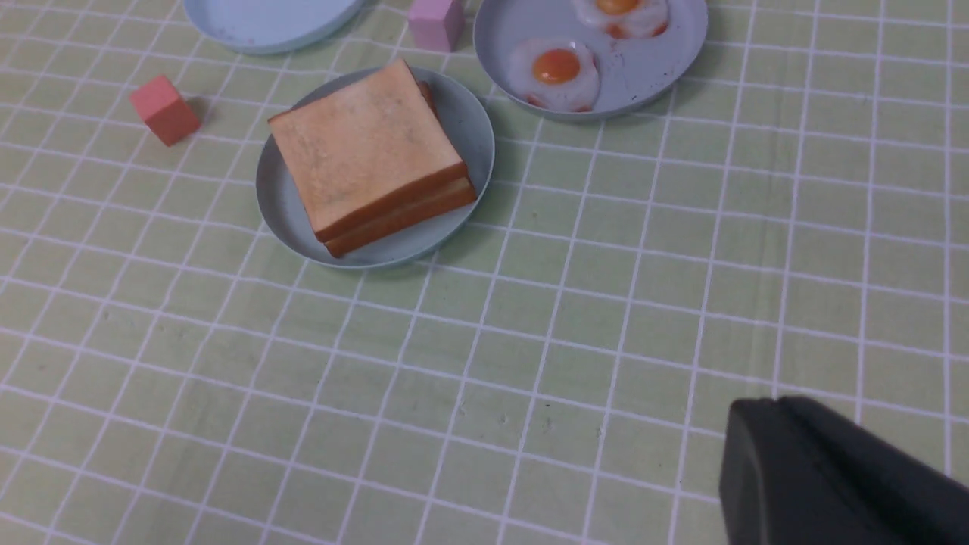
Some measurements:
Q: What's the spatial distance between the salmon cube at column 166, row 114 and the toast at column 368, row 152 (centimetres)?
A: about 19.4 centimetres
